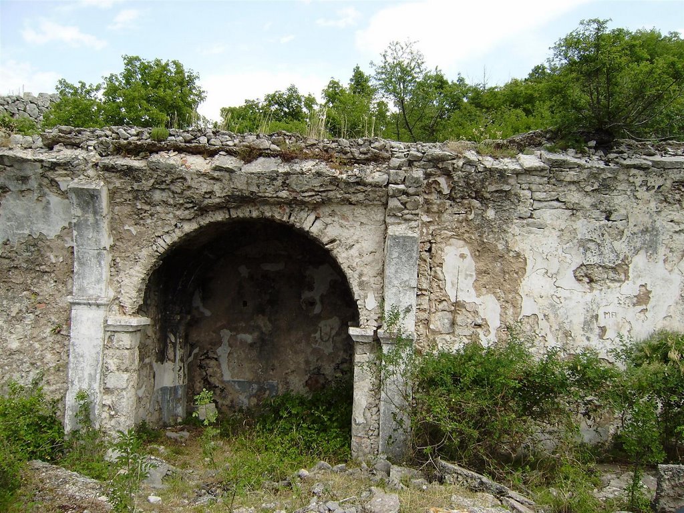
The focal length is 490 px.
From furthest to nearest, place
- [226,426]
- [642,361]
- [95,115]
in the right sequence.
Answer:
1. [95,115]
2. [226,426]
3. [642,361]

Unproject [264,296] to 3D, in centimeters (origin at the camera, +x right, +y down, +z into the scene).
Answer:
(-115, 59, 723)

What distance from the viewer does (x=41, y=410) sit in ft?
17.1

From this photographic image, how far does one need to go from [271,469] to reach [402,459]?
1349mm

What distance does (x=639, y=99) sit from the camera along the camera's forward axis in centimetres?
546

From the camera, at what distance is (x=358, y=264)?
5.27 metres

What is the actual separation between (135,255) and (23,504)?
2.48 meters

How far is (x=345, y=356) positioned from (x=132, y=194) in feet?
11.8

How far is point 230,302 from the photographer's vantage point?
23.6 ft

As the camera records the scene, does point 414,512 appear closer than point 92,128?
Yes

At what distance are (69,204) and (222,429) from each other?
10.8 ft

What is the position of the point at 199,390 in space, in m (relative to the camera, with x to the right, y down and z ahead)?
(-2.06, 1.93, 7.05)

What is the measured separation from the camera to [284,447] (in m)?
5.61

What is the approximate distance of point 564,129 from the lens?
5617 mm

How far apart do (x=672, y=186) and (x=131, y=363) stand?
6.18m

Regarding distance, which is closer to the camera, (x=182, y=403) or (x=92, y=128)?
(x=92, y=128)

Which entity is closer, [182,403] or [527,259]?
[527,259]

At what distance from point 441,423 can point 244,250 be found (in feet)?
12.9

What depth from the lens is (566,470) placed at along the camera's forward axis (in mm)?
4391

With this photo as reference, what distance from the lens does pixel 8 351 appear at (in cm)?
537

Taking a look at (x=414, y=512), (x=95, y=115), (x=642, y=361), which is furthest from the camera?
(x=95, y=115)

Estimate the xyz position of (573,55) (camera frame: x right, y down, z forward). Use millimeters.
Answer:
(2620, -2272, 5535)

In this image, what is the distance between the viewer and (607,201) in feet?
17.2
